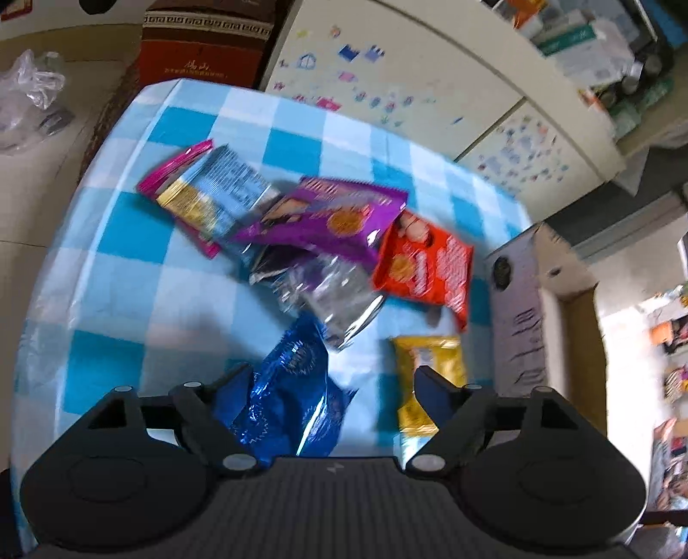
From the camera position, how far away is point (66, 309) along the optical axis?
0.155 meters

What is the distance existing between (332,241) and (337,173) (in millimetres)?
133

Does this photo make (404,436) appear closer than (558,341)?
Yes

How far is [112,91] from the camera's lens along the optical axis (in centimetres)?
49.3

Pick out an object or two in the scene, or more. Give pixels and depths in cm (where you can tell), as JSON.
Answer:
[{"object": "silver pack", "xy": [331, 293], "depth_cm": 21.0}, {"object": "red pack", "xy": [426, 267], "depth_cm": 24.6}, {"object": "blue foil pack", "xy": [288, 391]}, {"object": "yellow pack", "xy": [449, 360], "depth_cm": 23.8}, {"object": "blue checked tablecloth", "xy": [121, 275], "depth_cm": 17.9}, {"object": "brown box", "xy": [202, 47], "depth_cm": 34.7}]

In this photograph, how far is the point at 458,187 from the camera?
1.200 ft

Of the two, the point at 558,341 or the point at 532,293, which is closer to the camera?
the point at 532,293

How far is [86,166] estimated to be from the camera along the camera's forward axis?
407mm

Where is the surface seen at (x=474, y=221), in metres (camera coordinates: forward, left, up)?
(0.356, -0.172, 0.090)

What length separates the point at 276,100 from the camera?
0.288 meters

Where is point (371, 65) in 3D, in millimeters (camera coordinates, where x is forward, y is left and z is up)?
(258, -37, 231)

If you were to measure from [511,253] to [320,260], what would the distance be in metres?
0.216

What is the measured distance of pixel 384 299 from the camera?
0.234m

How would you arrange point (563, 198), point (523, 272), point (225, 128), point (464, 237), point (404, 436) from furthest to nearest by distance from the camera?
point (563, 198) > point (464, 237) > point (523, 272) > point (225, 128) > point (404, 436)

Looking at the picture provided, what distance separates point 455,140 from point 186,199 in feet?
1.062

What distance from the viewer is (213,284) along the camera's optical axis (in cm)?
20.6

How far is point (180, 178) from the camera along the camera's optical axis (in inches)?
7.41

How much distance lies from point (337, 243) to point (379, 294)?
0.206 feet
